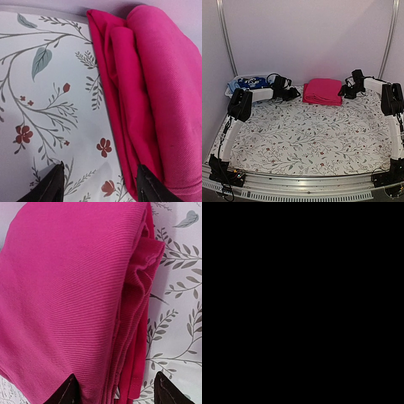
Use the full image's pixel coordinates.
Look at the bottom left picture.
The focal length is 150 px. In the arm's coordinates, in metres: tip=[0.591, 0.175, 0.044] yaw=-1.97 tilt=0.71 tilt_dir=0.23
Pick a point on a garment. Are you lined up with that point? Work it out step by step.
Garment: at (70, 288)
Going straight down, the gripper lands at: (119, 377)
Offset right in the picture ≈ -0.020 m
Offset up in the picture ≈ 0.063 m
Picture right, in the arm's axes = (cos(yaw), sin(yaw)) = (cos(-1.97), sin(-1.97)) = (-0.389, -0.921)
Picture up, in the arm's axes = (-sin(yaw), cos(yaw)) = (0.921, -0.389)
Move = offset right * picture right + offset up * picture up = -0.020 * (-0.389, -0.921) + 0.063 * (0.921, -0.389) = (0.066, -0.006) m
New position = tip + move = (0.591, 0.175) + (0.066, -0.006) = (0.657, 0.169) m
Length of the move = sqrt(0.066^2 + (-0.006)^2) = 0.066 m
Lined up (within 0.02 m)? 0.066 >= 0.02, so no
